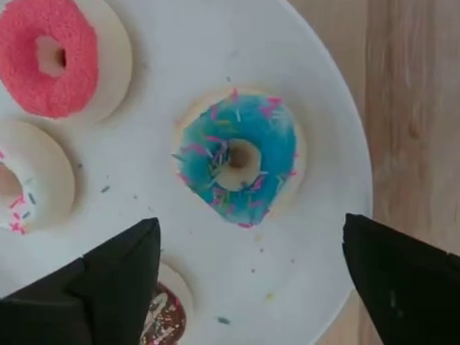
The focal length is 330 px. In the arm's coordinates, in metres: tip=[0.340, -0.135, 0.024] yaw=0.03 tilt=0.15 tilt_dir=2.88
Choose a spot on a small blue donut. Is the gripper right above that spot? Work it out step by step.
Small blue donut: pixel (239, 158)
Where the gripper would land: (250, 212)
Offset right in the picture ~ -0.005 m
Offset up in the picture ~ 0.019 m
Picture right, in the arm's axes = (cos(yaw), sin(yaw)) = (cos(0.03), sin(0.03)) = (1.000, 0.030)
Picture up, in the arm's axes = (-sin(yaw), cos(yaw)) = (-0.030, 1.000)
Move = offset right * picture right + offset up * picture up = -0.005 * (1.000, 0.030) + 0.019 * (-0.030, 1.000) = (-0.006, 0.019) m
Target = tip + move = (0.340, -0.135) + (-0.006, 0.019) = (0.334, -0.116) m
Distance to move = sqrt((-0.006)**2 + 0.019**2) = 0.01992 m
Lined up (within 0.02 m)? 0.01992 < 0.02, so yes
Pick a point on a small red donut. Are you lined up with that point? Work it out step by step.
Small red donut: pixel (46, 51)
Where the gripper would land: (250, 212)
Offset right in the picture ~ -0.075 m
Offset up in the picture ~ 0.056 m
Picture right, in the arm's axes = (cos(yaw), sin(yaw)) = (cos(0.03), sin(0.03)) = (1.000, 0.030)
Picture up, in the arm's axes = (-sin(yaw), cos(yaw)) = (-0.030, 1.000)
Move = offset right * picture right + offset up * picture up = -0.075 * (1.000, 0.030) + 0.056 * (-0.030, 1.000) = (-0.077, 0.054) m
Target = tip + move = (0.340, -0.135) + (-0.077, 0.054) = (0.263, -0.081) m
Distance to move = sqrt((-0.077)**2 + 0.054**2) = 0.094 m
Lined up (within 0.02 m)? 0.094 >= 0.02, so no
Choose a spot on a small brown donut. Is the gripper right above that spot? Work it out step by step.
Small brown donut: pixel (158, 315)
Where the gripper would land: (250, 212)
Offset right in the picture ~ -0.041 m
Offset up in the picture ~ -0.057 m
Picture right, in the arm's axes = (cos(yaw), sin(yaw)) = (cos(0.03), sin(0.03)) = (1.000, 0.030)
Picture up, in the arm's axes = (-sin(yaw), cos(yaw)) = (-0.030, 1.000)
Move = offset right * picture right + offset up * picture up = -0.041 * (1.000, 0.030) + (-0.057) * (-0.030, 1.000) = (-0.039, -0.058) m
Target = tip + move = (0.340, -0.135) + (-0.039, -0.058) = (0.301, -0.193) m
Distance to move = sqrt((-0.039)**2 + (-0.058)**2) = 0.070 m
Lined up (within 0.02 m)? 0.070 >= 0.02, so no
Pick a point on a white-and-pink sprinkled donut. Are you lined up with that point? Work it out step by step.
White-and-pink sprinkled donut: pixel (0, 179)
Where the gripper would land: (250, 212)
Offset right in the picture ~ -0.109 m
Offset up in the picture ~ 0.005 m
Picture right, in the arm's axes = (cos(yaw), sin(yaw)) = (cos(0.03), sin(0.03)) = (1.000, 0.030)
Picture up, in the arm's axes = (-sin(yaw), cos(yaw)) = (-0.030, 1.000)
Move = offset right * picture right + offset up * picture up = -0.109 * (1.000, 0.030) + 0.005 * (-0.030, 1.000) = (-0.109, 0.002) m
Target = tip + move = (0.340, -0.135) + (-0.109, 0.002) = (0.231, -0.133) m
Distance to move = sqrt((-0.109)**2 + 0.002**2) = 0.109 m
Lined up (within 0.02 m)? 0.109 >= 0.02, so no
